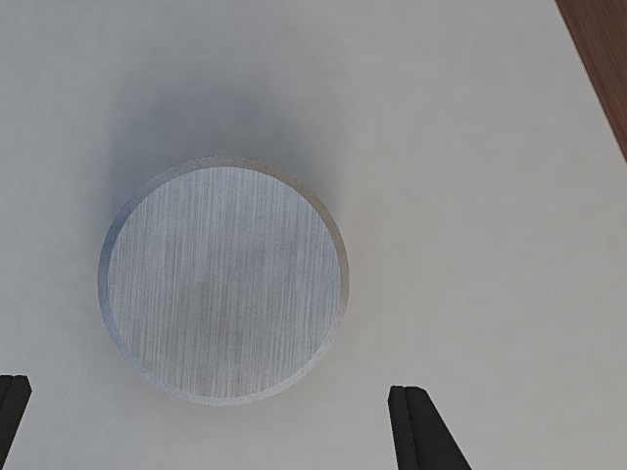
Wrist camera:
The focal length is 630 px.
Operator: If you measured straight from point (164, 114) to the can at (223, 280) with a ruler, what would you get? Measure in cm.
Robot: 7.2 cm
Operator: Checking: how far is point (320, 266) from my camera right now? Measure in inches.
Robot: 8.3 in
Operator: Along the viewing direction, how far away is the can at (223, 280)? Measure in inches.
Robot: 8.2 in
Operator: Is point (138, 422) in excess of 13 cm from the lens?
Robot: Yes
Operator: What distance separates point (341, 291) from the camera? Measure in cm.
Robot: 21.4 cm
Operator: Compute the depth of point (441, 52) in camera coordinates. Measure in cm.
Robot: 25.1 cm
